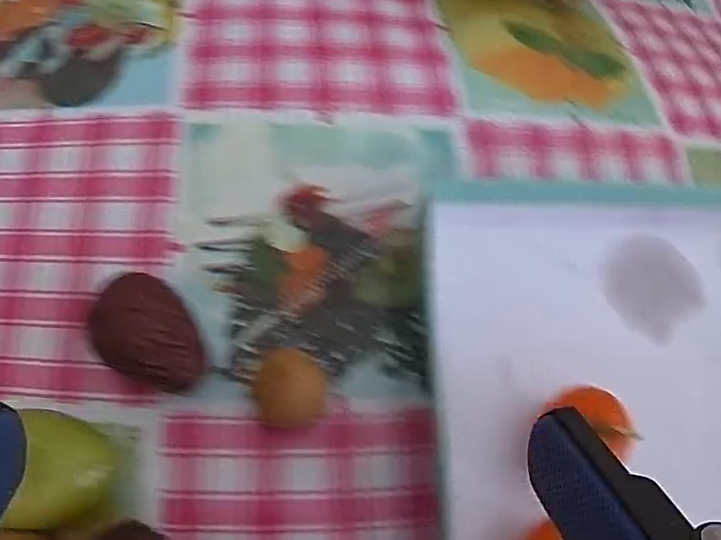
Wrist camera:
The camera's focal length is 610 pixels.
Which border of the image, left or right, is nearer to the green fruit near (x=72, y=462)? Format: JSON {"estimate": "left"}
In the camera's image, would moving the small brown fruit near (x=291, y=381) straight to the left head it toward the green fruit near (x=72, y=462)? Format: JSON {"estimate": "yes"}
